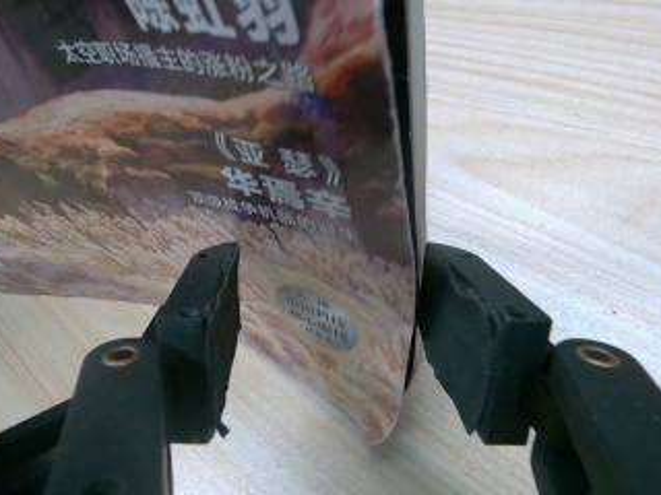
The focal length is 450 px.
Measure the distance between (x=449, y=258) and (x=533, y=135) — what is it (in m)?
0.118

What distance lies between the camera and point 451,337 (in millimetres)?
84

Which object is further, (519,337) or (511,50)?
(511,50)

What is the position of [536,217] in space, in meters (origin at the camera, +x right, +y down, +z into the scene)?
(0.071, -0.010, 0.163)

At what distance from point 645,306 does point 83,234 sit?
0.172 metres

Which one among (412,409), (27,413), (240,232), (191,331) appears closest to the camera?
(191,331)

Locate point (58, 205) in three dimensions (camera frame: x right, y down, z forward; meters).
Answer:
(-0.078, -0.012, 0.122)

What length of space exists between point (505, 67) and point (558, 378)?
17.7 cm

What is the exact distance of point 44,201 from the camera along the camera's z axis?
12.5 cm

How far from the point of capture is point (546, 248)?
15.6cm

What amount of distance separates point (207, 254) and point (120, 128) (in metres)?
0.028

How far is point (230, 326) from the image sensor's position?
0.271 feet

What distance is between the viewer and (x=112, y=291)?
169 mm

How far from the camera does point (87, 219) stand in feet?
0.414

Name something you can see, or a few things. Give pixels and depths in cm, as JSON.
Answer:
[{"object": "magazine", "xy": [166, 155], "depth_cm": 8.1}]

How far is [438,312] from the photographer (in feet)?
0.289

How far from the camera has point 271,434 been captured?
0.456ft

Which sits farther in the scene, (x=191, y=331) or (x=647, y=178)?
(x=647, y=178)
